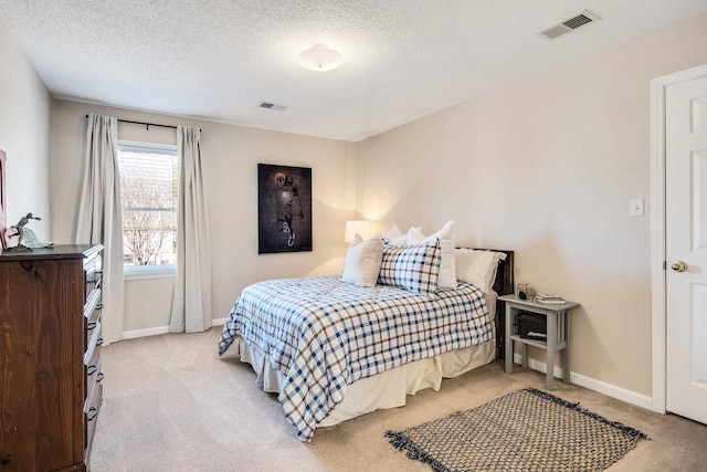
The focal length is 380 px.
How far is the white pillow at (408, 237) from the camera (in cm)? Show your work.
Edge pixels: (386, 234), (425, 238)
Actual size ≈ 39.1 cm
Size in the image = √((425 − 386)² + (238 − 234)²) = 39 px
Depth = focal length × actual size / size in the image = 380 × 39.1 / 39 = 381.0 cm
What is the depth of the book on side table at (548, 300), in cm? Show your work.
Edge pixels: (535, 298), (566, 301)
Actual size ≈ 24.0 cm
Size in the image = √((566 − 535)² + (301 − 298)²) = 31 px
Depth = focal length × actual size / size in the image = 380 × 24.0 / 31 = 294.2 cm
